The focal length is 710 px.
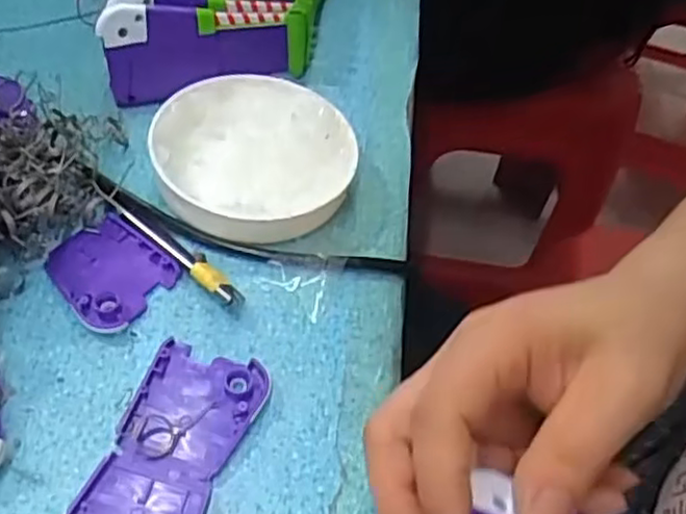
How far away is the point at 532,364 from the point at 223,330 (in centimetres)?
14.8

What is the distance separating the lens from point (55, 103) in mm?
409

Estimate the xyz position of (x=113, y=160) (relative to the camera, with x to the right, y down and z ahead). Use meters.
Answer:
(-0.129, -0.052, 0.386)

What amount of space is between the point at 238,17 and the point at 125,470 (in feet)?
0.877

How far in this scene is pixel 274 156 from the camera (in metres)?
0.373

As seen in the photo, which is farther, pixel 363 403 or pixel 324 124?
pixel 324 124

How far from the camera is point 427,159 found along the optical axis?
3.082 feet

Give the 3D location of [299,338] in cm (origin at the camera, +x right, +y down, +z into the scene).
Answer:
(-2.3, 4.0, 33.6)

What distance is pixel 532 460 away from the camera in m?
0.230

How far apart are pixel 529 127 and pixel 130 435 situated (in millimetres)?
729

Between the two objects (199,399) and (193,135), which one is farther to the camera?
(193,135)

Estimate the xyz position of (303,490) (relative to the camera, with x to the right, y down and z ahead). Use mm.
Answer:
(-18, 99, 291)

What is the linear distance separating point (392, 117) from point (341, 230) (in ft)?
0.325

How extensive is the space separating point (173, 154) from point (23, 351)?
131 mm

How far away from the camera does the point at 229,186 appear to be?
362 millimetres

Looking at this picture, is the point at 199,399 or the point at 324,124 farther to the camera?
the point at 324,124

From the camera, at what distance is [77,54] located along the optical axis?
0.420m

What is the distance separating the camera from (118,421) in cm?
29.6

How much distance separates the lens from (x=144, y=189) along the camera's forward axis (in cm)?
37.5

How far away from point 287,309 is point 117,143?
140mm

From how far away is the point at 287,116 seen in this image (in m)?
0.388
